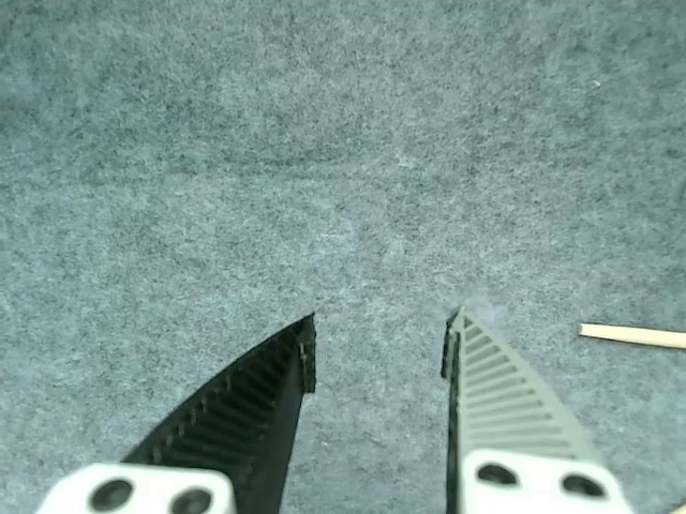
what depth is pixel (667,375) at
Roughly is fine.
approximately 19 cm
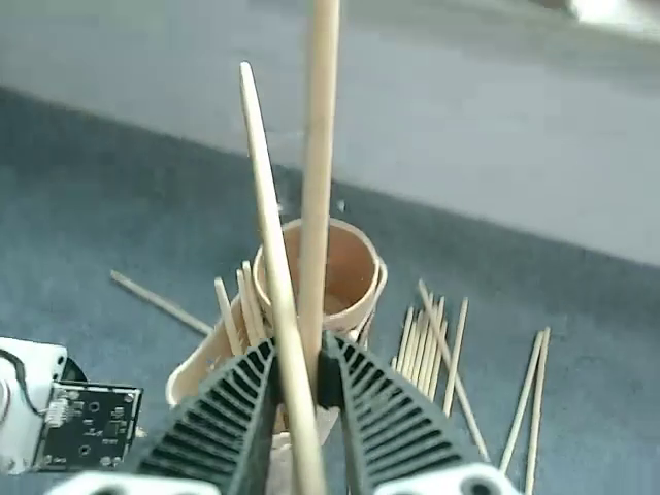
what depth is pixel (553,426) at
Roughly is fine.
approximately 39 cm
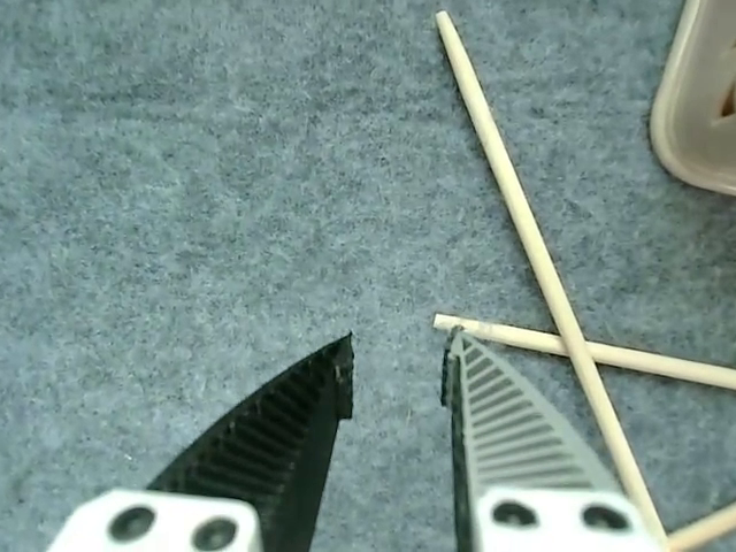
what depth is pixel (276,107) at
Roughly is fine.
approximately 16 cm
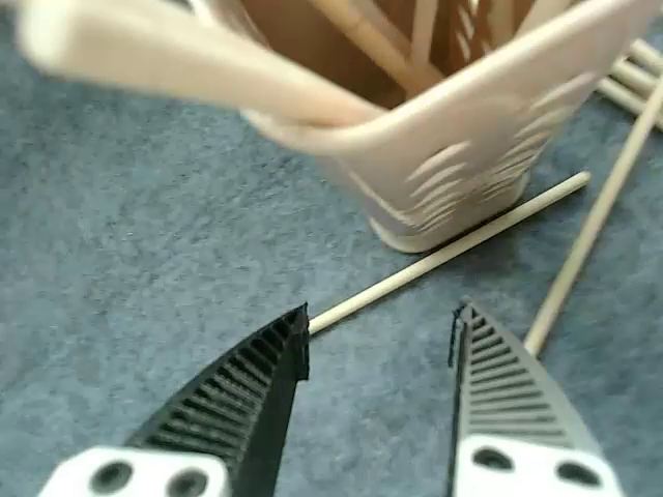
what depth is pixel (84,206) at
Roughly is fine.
approximately 26 cm
